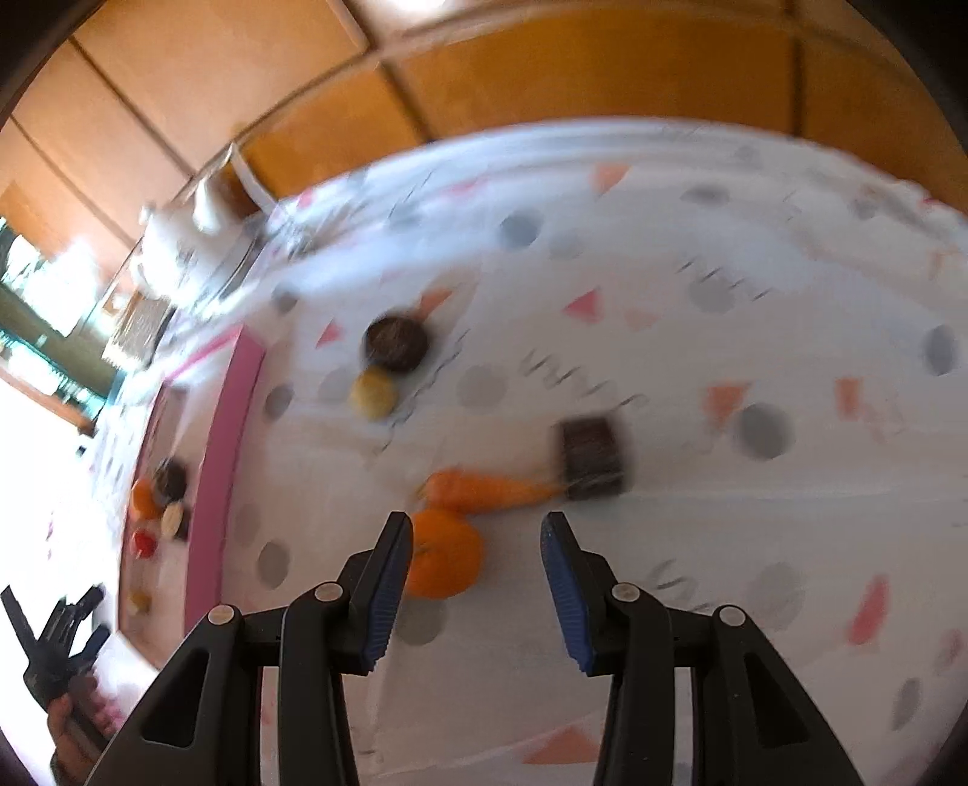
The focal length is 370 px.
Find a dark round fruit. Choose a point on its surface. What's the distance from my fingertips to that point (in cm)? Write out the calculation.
Where the fingertips would meet: at (479, 524), depth ≈ 12.9 cm
Dark round fruit: at (398, 342), depth ≈ 20.8 cm
Ahead = object depth - fingertip depth = 20.8 - 12.9 = 7.9 cm
Right of the fingertips ≈ -4.6 cm
Down from the fingertips ≈ -8.2 cm
Distance = √(ahead² + right² + down²) = √(7.9² + (-4.6)² + (-8.2)²) = 12.3 cm
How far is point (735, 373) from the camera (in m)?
0.154
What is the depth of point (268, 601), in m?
0.182
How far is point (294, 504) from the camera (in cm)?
20.6
